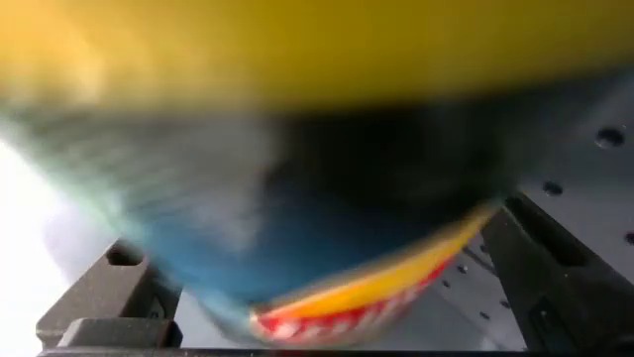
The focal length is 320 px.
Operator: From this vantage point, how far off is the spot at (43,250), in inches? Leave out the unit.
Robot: 8.8
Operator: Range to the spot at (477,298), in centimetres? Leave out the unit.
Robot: 16.4
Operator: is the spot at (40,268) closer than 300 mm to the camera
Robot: Yes
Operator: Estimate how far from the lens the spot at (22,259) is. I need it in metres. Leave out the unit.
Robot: 0.222
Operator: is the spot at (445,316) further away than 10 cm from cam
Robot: Yes
